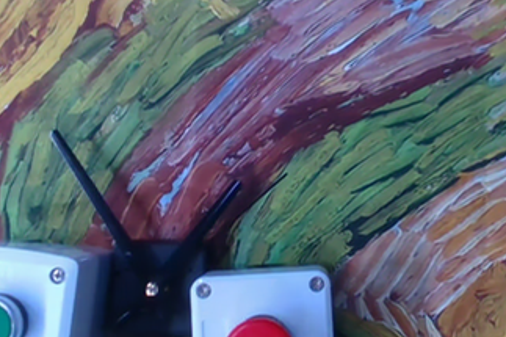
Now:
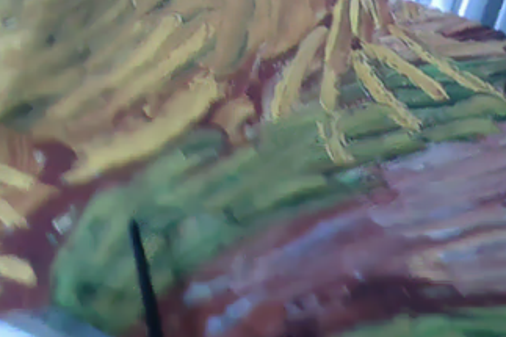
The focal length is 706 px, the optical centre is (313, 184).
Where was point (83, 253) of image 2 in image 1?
[21, 181]
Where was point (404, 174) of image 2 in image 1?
[290, 8]
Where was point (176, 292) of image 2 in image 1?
[120, 186]
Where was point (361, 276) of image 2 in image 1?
[281, 112]
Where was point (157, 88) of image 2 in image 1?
[35, 9]
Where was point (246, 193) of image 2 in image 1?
[152, 75]
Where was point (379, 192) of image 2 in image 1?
[273, 31]
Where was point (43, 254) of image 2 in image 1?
out of view
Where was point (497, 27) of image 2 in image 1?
out of view
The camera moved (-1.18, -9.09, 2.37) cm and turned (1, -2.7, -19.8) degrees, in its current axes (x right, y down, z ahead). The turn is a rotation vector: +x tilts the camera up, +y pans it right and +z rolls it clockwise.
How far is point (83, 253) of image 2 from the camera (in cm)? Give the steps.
Match in image 1: (21, 181)
Lens distortion: small
With the camera's turn undone = (21, 181) rotated by (-1, 2.7, 19.8) degrees = (75, 102)
Shift in y = 102 - 253 = -151 px
Pixels from centre = 102 - 184 = -82 px
Depth = (focal length × move down - pixels from centre × move ahead) / shift = (706 × (-9.09) - (-82) × 2.37) / (-151) = (-6417.54 - (-194.34)) / (-151) = -6223.2 / (-151) = 41.2 cm
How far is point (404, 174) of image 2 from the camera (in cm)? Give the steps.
Match in image 1: (290, 8)
Lens distortion: small
With the camera's turn undone = (290, 8) rotated by (-1, 2.7, 19.8) degrees = (381, 29)
Shift in y = 29 - 174 = -145 px
Pixels from centre = 29 - 184 = -155 px
Depth = (focal length × move down - pixels from centre × move ahead) / shift = (706 × (-9.09) - (-155) × 2.37) / (-145) = (-6417.54 - (-367.35)) / (-145) = -6050.19 / (-145) = 41.7 cm
